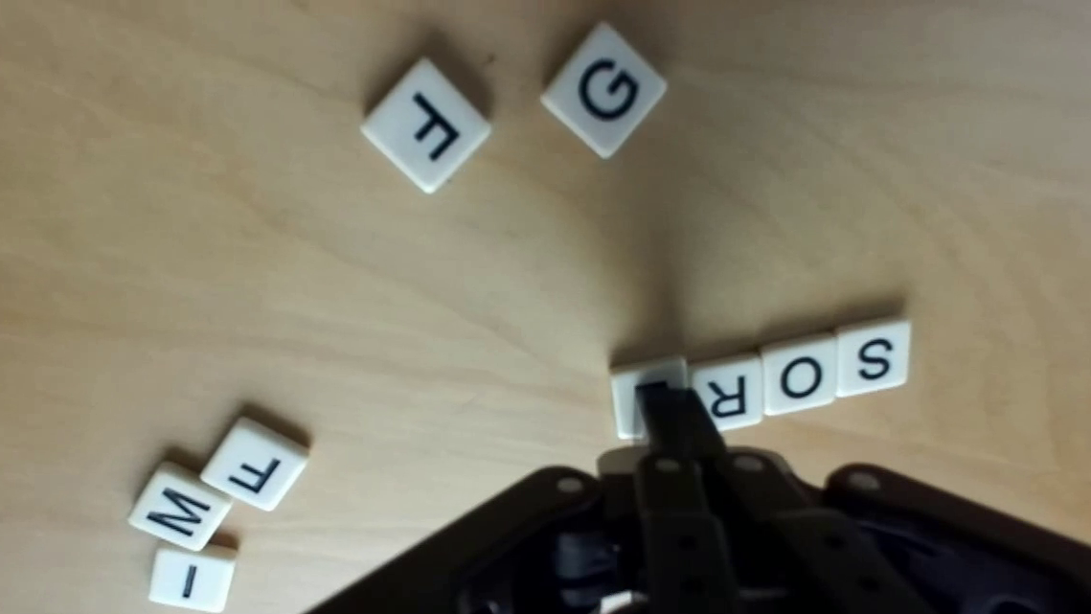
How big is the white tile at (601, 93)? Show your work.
Real size ≈ 1.9 cm
Edge pixels: (572, 129), (636, 53)
Size in pixels = √((636 − 572)² + (129 − 53)²) = 99 px
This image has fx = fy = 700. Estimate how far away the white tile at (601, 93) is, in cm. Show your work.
Depth = focal length × real size / size in pixels = 700 × 1.9 / 99 = 13.4 cm
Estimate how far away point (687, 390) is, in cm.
16.5
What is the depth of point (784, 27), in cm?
14.1
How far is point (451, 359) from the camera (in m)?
0.16
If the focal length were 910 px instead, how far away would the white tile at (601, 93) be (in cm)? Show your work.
Depth = focal length × real size / size in pixels = 910 × 1.9 / 99 = 17.5 cm
